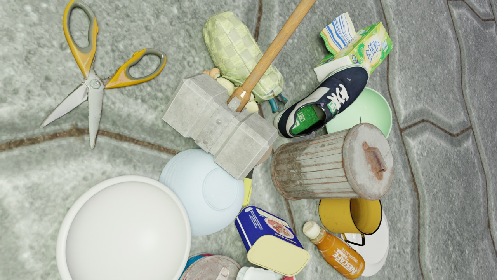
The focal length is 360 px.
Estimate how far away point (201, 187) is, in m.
0.54
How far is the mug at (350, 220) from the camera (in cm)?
76.1
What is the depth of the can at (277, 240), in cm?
62.0
